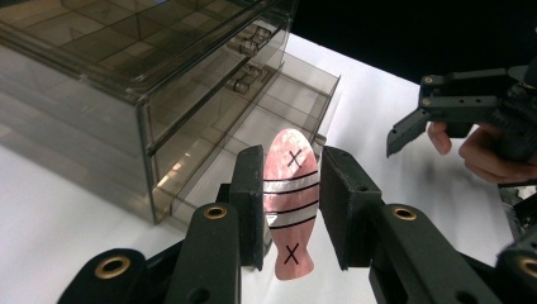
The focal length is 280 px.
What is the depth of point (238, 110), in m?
0.259
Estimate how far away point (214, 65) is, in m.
0.159
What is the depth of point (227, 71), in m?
0.185
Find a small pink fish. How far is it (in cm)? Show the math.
Location: (289, 204)
Edges: (291, 128), (291, 279)
Apparent span = 279 - 128 = 151 px
Physical span ≈ 5.4 cm
Depth = focal length · physical span / apparent span = 280 · 5.4 / 151 = 10.0 cm
